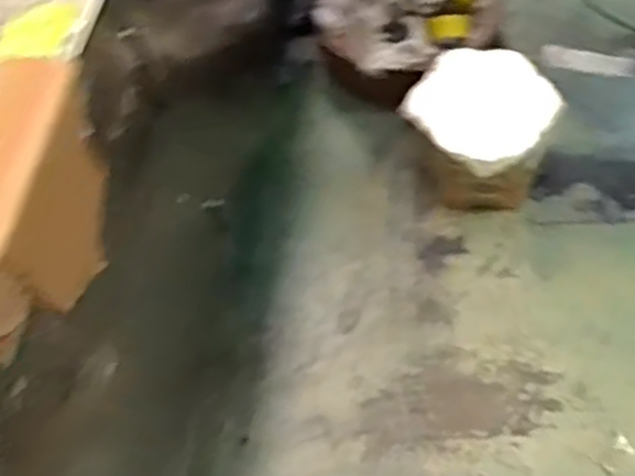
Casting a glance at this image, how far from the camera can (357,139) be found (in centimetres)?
179.5

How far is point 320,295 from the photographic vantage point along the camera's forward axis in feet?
5.17

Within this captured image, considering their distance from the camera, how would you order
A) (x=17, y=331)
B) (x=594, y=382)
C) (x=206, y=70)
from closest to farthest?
(x=17, y=331), (x=594, y=382), (x=206, y=70)

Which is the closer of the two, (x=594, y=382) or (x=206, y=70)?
(x=594, y=382)

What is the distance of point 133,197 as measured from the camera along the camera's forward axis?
1097 millimetres

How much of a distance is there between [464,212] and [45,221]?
3.163 ft

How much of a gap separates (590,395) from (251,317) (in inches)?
25.29

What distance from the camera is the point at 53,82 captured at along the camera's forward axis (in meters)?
0.93

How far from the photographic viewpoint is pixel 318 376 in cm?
152.6

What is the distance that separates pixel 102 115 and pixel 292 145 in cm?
71.9

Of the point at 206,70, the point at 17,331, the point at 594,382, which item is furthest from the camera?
the point at 206,70

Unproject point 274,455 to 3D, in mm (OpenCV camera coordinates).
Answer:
(-60, 362, 1472)

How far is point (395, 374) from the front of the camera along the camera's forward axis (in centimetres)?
152.0

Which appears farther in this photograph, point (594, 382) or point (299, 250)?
point (299, 250)

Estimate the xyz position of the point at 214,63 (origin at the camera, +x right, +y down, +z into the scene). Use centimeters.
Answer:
(-19.8, -34.9, 163.0)

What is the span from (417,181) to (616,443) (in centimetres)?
65.9

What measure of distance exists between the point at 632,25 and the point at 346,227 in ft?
2.99

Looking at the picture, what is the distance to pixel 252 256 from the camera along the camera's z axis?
161.1 centimetres

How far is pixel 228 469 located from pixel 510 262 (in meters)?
0.62

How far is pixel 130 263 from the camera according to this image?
3.613ft

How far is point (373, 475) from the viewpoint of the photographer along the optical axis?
1434 millimetres

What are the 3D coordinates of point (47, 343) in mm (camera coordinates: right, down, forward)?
(-293, 112, 1016)
